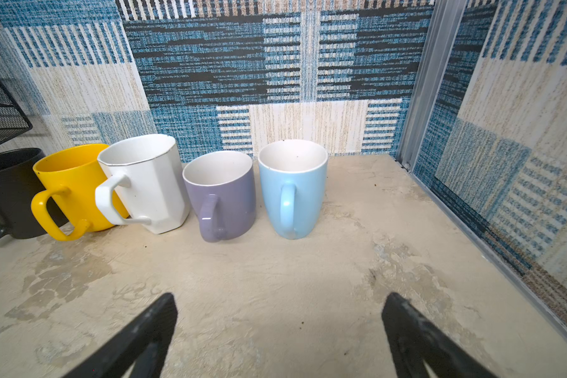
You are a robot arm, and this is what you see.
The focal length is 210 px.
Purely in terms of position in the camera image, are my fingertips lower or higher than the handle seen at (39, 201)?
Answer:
The fingertips are lower in the camera image.
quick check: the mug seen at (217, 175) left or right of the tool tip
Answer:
Relative to my fingers, the mug seen at (217, 175) is on my left.
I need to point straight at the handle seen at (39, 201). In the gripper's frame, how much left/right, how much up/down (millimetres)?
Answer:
To center the handle seen at (39, 201) on the tool axis, the gripper moves 260 millimetres to the left and 30 millimetres down.
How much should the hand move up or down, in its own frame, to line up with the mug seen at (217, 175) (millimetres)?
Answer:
The gripper's vertical error to the mug seen at (217, 175), expressed in its own frame, is 39 millimetres down.
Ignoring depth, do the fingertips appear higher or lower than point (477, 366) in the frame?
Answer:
In the frame, the fingertips appear higher than point (477, 366).
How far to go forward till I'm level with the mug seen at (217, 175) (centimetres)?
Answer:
The forward distance from the fingertips along the gripper's pointing direction to the mug seen at (217, 175) is 22.4 centimetres.
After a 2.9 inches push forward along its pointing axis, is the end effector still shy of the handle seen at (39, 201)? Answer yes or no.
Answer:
Yes.
